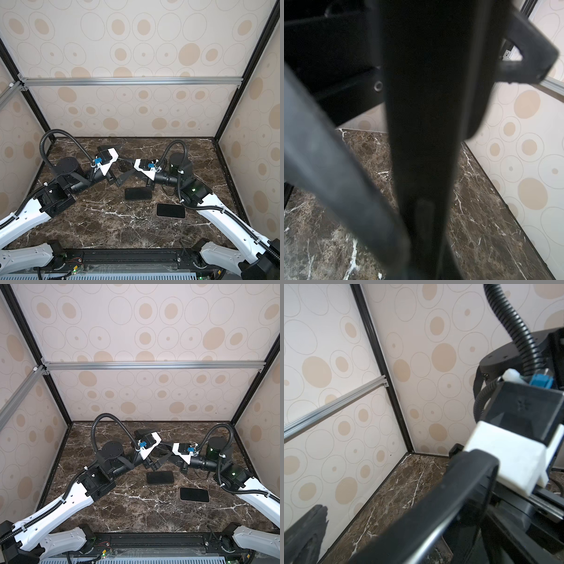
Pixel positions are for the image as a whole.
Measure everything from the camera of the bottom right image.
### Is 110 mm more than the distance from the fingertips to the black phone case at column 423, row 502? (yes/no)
Yes.

